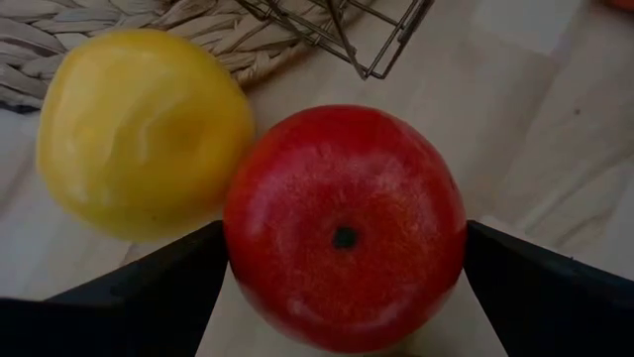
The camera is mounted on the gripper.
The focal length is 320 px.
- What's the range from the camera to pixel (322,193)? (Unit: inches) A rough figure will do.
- 3 inches
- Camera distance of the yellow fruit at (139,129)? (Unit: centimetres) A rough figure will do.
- 10 centimetres
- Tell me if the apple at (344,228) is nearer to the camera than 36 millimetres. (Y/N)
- N
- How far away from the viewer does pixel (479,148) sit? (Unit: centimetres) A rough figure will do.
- 15 centimetres
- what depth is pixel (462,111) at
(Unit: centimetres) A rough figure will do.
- 15 centimetres
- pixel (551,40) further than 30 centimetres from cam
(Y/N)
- N
